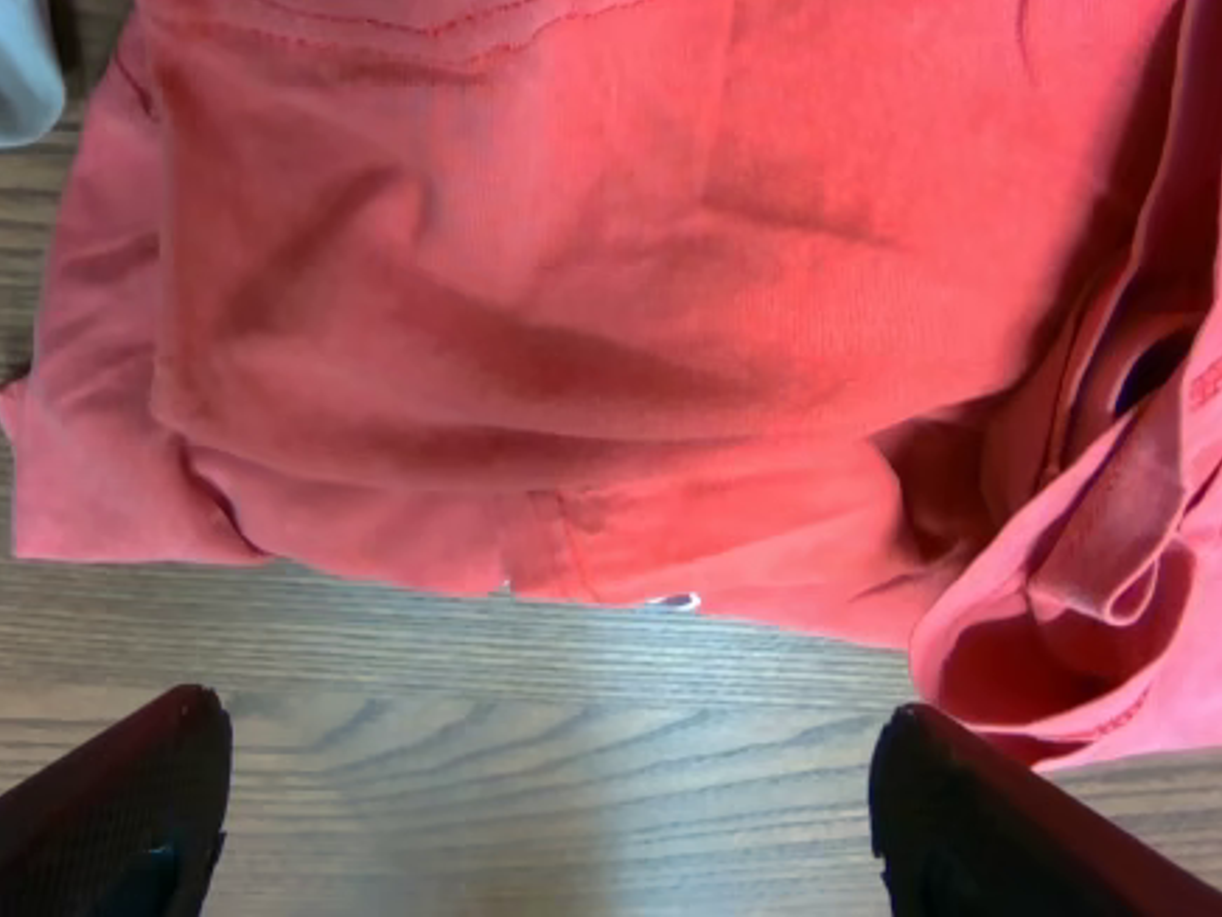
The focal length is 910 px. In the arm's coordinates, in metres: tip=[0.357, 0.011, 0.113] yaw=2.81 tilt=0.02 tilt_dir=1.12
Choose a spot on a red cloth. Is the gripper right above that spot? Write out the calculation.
Red cloth: pixel (601, 211)
Going straight down, the gripper lands at: (556, 364)
Error right in the image ≈ 0.008 m
Error up in the image ≈ 0.029 m
Image right, in the arm's axes = (cos(yaw), sin(yaw)) = (cos(2.81), sin(2.81)) = (-0.946, 0.326)
Image up, in the arm's axes = (-sin(yaw), cos(yaw)) = (-0.326, -0.946)
Move = error right × image right + error up × image up = 0.008 × (-0.946, 0.326) + 0.029 × (-0.326, -0.946) = (-0.017, -0.025) m
Goal = tip + move = (0.357, 0.011) + (-0.017, -0.025) = (0.340, -0.014) m
Distance to move = √((-0.017)² + (-0.025)²) = 0.030 m
Lined up (within 0.02 m)? 0.030 ≥ 0.02, so no
